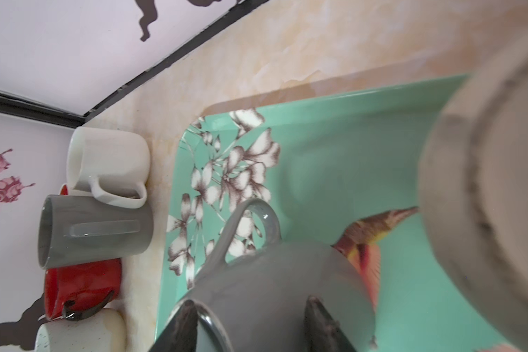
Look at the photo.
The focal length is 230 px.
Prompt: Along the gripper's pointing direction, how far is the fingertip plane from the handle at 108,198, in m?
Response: approximately 0.190 meters

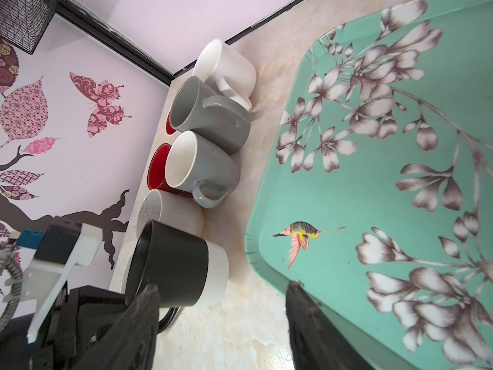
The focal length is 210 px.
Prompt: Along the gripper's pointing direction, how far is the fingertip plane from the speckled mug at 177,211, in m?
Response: approximately 0.214 meters

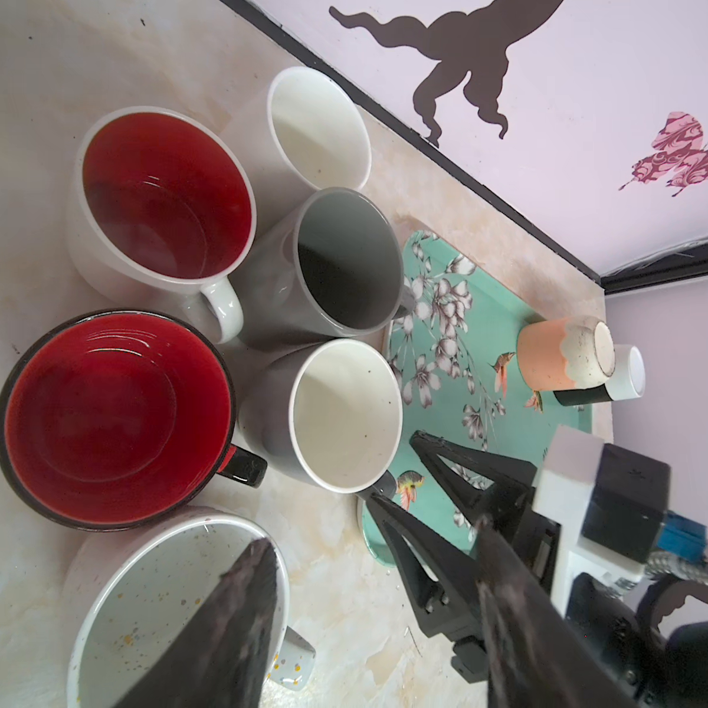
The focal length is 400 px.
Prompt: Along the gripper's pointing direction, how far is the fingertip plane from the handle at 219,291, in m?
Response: approximately 0.141 meters

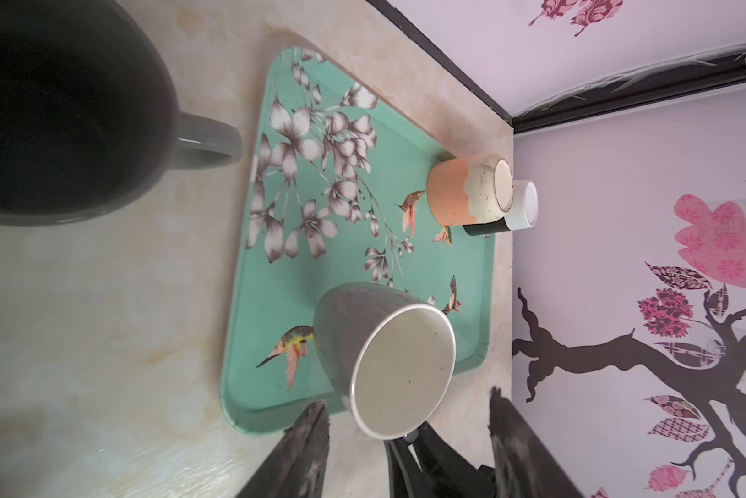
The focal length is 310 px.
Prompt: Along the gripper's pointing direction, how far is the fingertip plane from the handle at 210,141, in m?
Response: approximately 0.082 meters

